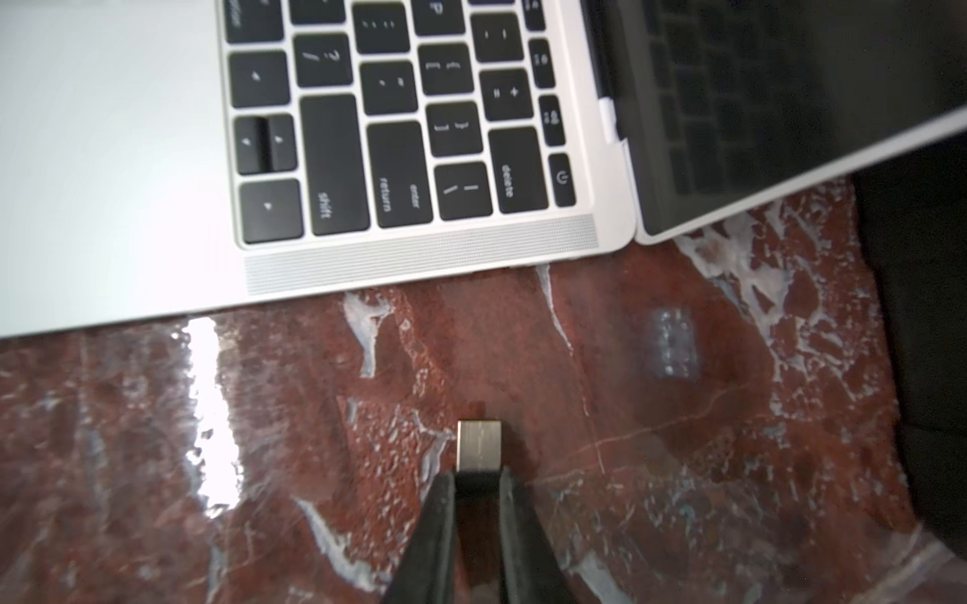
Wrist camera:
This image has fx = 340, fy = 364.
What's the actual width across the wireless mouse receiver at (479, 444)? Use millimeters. Looks like 13 millimeters.
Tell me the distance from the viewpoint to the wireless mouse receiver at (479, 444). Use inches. Roughly 3.9 inches from the viewpoint.
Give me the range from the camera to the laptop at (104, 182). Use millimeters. About 92 millimeters.
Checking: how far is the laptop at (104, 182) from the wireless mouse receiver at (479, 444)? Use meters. Around 0.123 meters.
